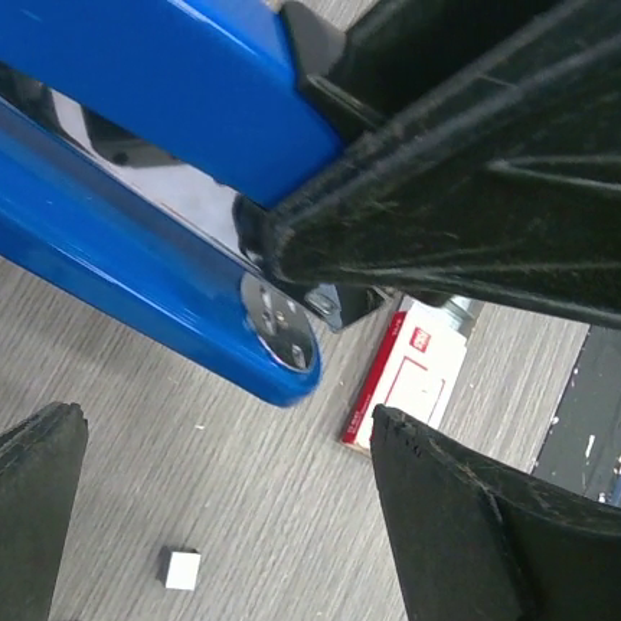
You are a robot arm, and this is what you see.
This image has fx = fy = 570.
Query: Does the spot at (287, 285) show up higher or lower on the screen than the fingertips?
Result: Higher.
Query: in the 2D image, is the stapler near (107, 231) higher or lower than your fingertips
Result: Higher.
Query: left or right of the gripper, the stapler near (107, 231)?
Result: Left.
